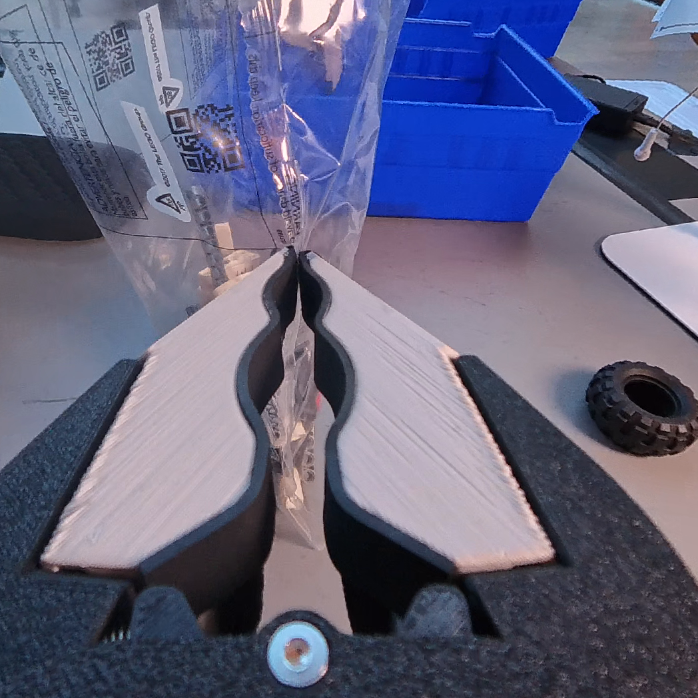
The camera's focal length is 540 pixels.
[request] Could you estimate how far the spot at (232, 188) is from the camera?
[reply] about 0.143 m
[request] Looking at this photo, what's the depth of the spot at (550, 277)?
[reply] about 0.416 m
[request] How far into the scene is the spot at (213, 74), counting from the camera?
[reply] about 0.128 m
